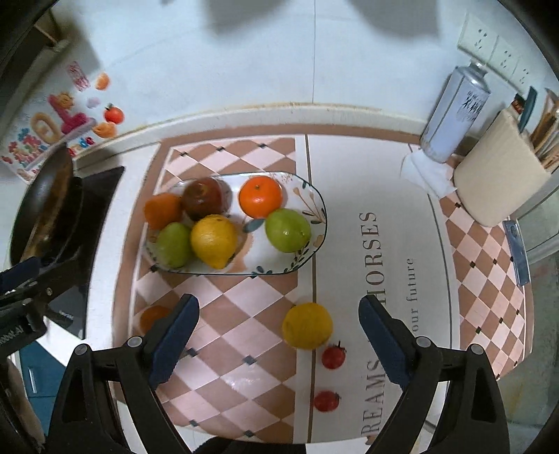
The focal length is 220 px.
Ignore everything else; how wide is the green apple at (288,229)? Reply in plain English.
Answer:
Maybe 5.1cm.
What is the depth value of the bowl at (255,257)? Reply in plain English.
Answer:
Close to 29.2cm.
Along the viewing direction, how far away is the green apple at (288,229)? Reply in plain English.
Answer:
The camera is 25.3cm from the green apple at (288,229).
